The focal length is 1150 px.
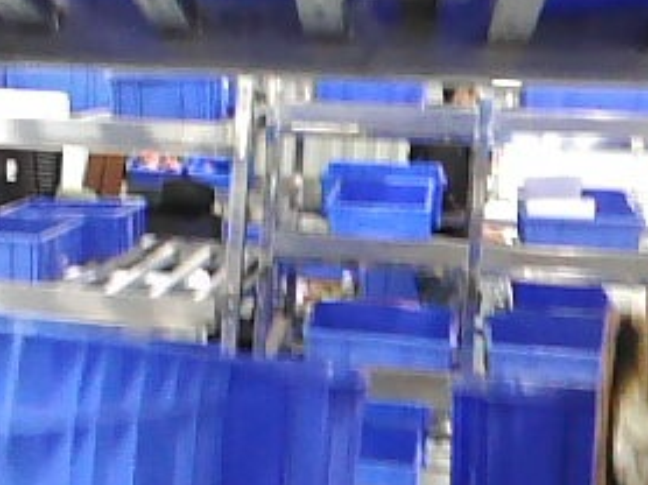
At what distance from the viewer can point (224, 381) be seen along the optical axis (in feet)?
2.32

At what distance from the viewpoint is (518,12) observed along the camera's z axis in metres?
1.06

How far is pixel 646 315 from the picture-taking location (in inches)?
17.20

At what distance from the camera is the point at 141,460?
47.4 cm

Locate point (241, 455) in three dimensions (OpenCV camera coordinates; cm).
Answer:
(-5.4, 13.8, 73.3)

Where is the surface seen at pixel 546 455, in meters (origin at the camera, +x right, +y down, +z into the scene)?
(0.138, 0.134, 0.730)

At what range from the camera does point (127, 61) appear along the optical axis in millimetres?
1132

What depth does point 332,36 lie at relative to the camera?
3.692 feet

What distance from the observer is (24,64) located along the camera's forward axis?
1102 millimetres

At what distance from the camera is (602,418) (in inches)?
17.39

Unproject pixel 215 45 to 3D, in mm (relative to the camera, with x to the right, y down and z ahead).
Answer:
(-108, -195, 1134)

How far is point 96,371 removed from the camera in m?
0.39
